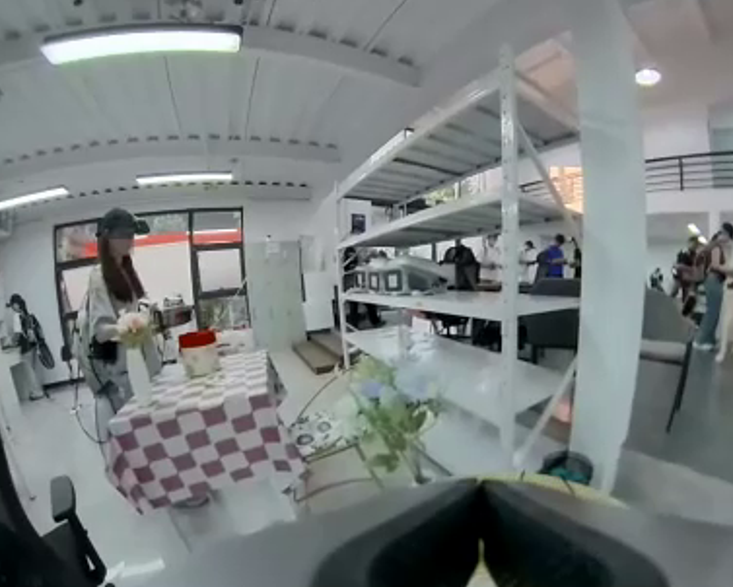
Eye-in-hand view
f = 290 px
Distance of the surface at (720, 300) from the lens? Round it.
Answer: about 178 cm
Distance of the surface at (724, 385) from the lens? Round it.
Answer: about 108 cm
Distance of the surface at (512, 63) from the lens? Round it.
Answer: about 84 cm
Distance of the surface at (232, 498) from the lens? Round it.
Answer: about 153 cm
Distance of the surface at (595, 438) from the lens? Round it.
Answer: about 94 cm
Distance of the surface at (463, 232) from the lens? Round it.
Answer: about 184 cm
